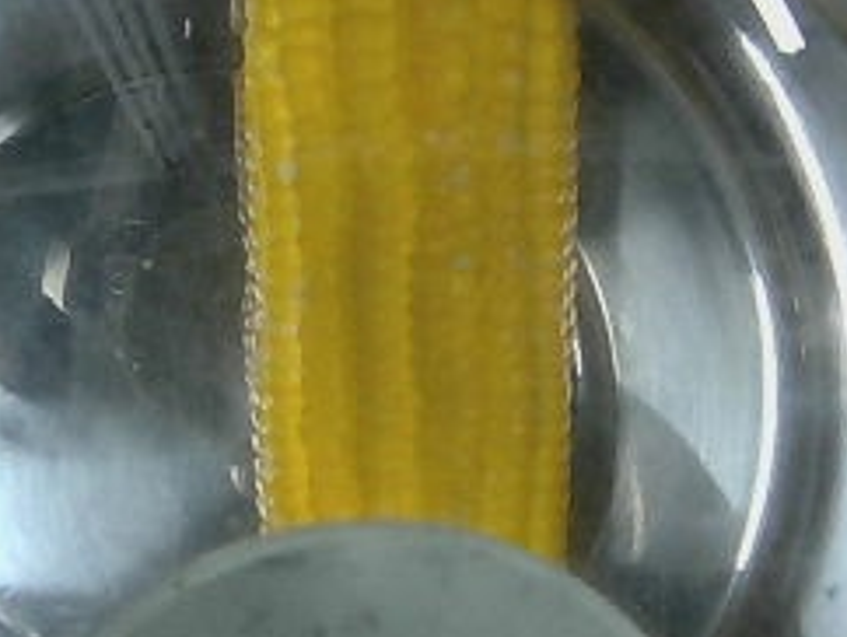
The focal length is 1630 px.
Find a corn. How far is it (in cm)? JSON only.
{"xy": [411, 43], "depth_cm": 21.1}
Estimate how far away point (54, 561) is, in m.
0.272
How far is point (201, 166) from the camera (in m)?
0.251
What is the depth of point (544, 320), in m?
0.226
